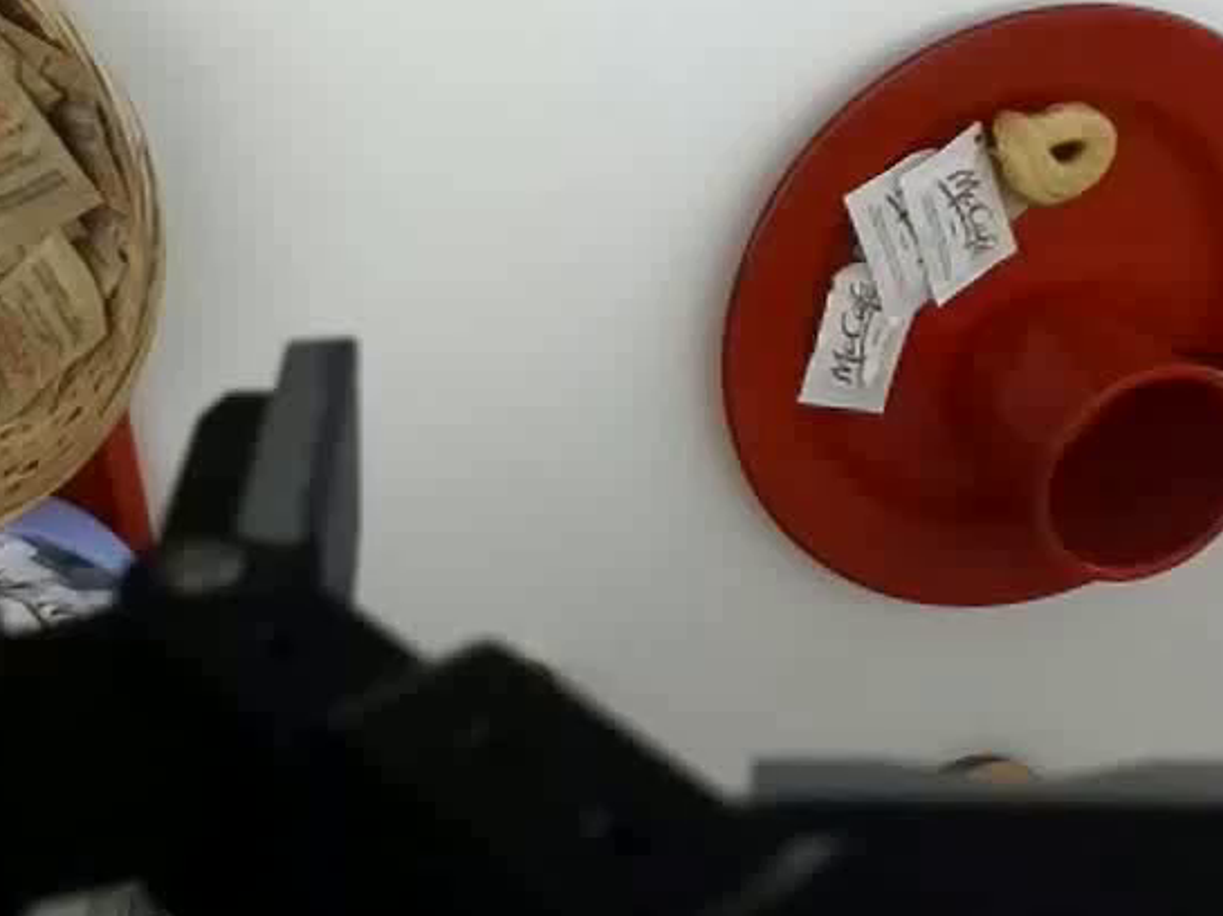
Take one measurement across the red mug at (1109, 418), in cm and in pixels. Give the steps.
Real span ≈ 9.6 cm
Opposite edges: (1041, 547), (1153, 337)
Span in pixels = sqrt((1153 - 1041)^2 + (547 - 337)^2) = 238 px
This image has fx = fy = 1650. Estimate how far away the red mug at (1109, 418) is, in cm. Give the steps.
Distance from the camera = focal length * real span / span in pixels = 1650 * 9.6 / 238 = 66.6 cm
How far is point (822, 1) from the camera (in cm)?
61.0
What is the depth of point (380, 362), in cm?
62.7
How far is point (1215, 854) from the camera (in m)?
0.093
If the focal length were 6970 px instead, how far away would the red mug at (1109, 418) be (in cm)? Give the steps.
Distance from the camera = focal length * real span / span in pixels = 6970 * 9.6 / 238 = 281.1 cm
